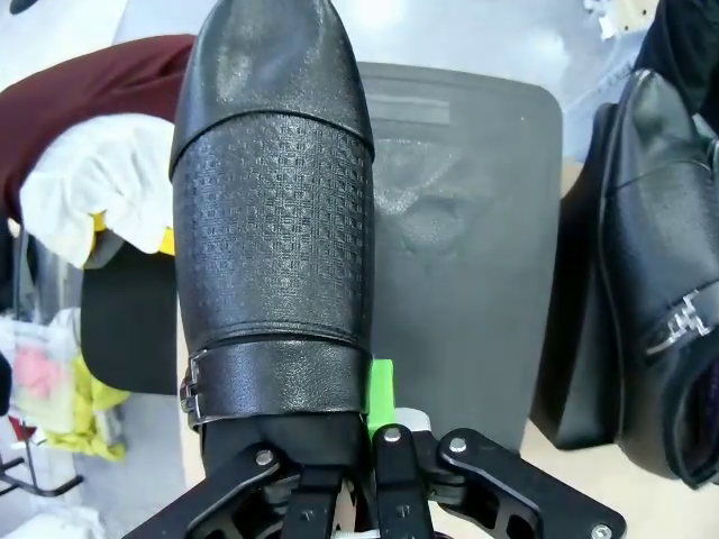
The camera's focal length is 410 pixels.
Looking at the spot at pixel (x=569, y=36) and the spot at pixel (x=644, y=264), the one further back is the spot at pixel (x=569, y=36).
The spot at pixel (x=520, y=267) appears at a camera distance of 23.6 centimetres.
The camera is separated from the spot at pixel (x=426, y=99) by 21.8 centimetres.
